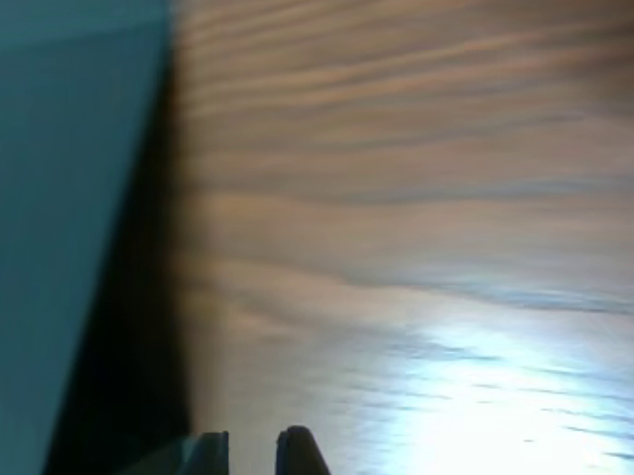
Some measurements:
nearer the camera? the spot at pixel x=633, y=56 or the spot at pixel x=198, y=231

The spot at pixel x=633, y=56.

Tell me if the spot at pixel x=312, y=175 is beyond 29 cm from the camera.

No.

Range to the spot at pixel x=260, y=304? Answer in cm.

21.5 cm.

Please compare the spot at pixel x=39, y=181 and the spot at pixel x=493, y=313 and say which is nearer to the camera.

The spot at pixel x=493, y=313.

